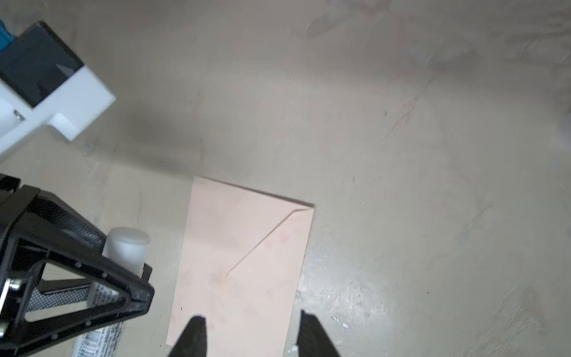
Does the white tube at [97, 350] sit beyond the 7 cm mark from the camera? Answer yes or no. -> yes
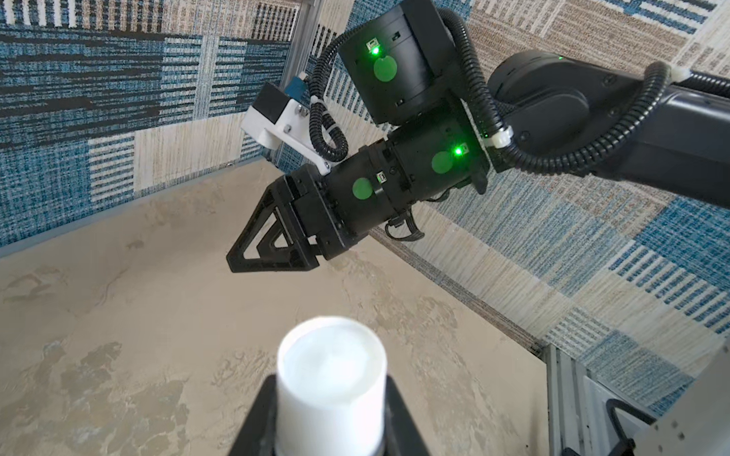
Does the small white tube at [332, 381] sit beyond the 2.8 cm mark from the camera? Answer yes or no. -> yes
